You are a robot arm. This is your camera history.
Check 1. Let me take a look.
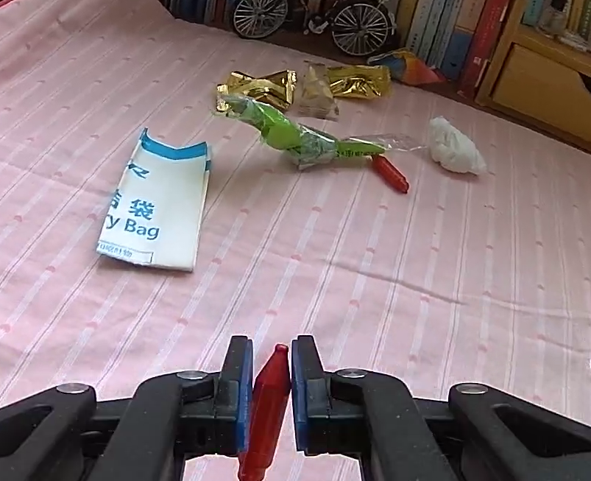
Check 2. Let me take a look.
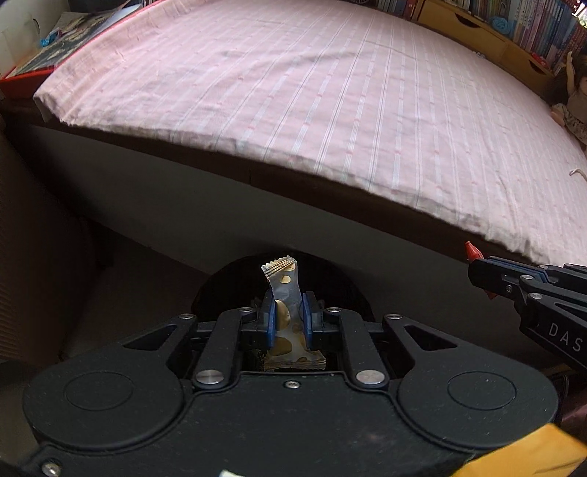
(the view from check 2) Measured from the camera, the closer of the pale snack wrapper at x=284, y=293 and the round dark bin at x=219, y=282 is the pale snack wrapper.
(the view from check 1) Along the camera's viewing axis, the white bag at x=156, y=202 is 36.8 cm out.
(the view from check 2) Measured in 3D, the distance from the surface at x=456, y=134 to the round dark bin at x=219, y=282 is 42.4 cm.
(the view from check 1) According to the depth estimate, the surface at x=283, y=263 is 35.8 cm from the camera.
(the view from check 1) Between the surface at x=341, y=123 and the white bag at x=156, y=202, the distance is 19.7 cm.
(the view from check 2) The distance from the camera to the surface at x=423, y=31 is 45.9 cm.
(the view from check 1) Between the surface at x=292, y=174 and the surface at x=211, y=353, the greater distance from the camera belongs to the surface at x=292, y=174.
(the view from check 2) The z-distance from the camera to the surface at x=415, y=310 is 50.2 cm.
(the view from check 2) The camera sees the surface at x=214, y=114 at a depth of 23.9 cm.
